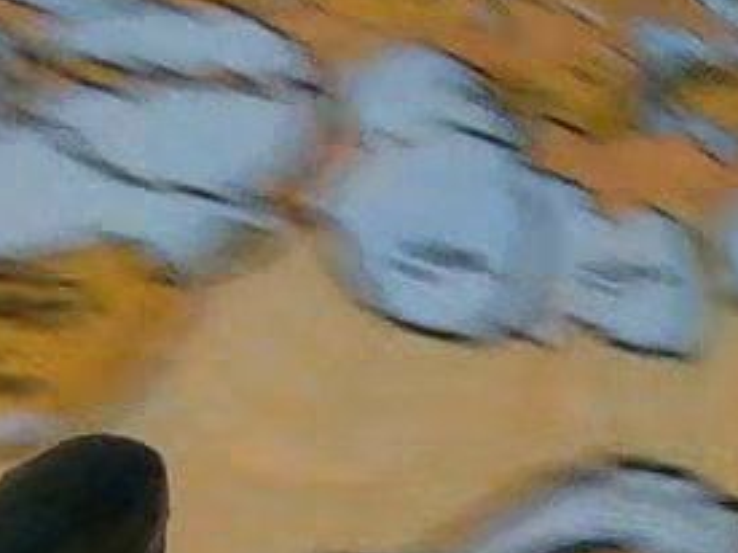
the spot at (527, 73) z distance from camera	0.61 meters.
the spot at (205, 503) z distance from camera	0.29 meters.
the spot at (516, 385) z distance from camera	0.36 meters.
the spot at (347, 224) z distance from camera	0.43 meters.
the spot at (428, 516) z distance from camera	0.30 meters.
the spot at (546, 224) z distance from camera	0.46 meters.
